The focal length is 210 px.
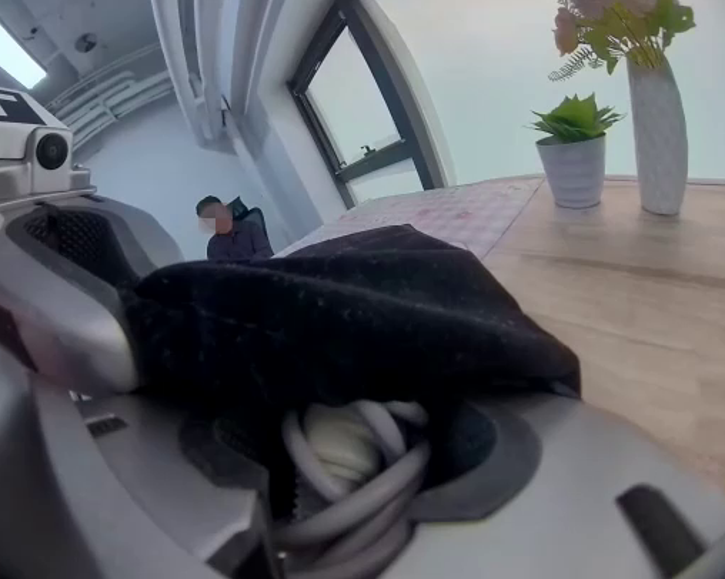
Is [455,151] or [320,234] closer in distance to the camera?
[320,234]

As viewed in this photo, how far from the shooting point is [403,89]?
72.6 cm

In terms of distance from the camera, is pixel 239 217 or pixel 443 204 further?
pixel 239 217

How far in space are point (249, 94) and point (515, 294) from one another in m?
2.264

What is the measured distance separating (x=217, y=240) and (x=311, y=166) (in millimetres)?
948

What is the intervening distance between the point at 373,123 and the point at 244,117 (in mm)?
1575

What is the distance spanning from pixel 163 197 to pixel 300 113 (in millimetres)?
1757

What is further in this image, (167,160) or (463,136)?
(167,160)

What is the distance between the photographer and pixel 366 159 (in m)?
1.270

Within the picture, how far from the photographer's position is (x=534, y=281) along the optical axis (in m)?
0.186

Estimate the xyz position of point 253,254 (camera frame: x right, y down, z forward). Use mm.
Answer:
(-764, -230, 1393)

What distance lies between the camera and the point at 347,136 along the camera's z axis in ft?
4.253

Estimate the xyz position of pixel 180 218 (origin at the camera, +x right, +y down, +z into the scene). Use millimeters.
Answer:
(-1988, -707, 1837)

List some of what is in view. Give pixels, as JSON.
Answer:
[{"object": "coiled grey cord", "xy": [356, 511]}]

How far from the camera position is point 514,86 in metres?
0.469

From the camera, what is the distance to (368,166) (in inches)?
51.31

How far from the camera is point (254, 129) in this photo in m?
1.609

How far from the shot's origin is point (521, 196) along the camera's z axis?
0.331 meters
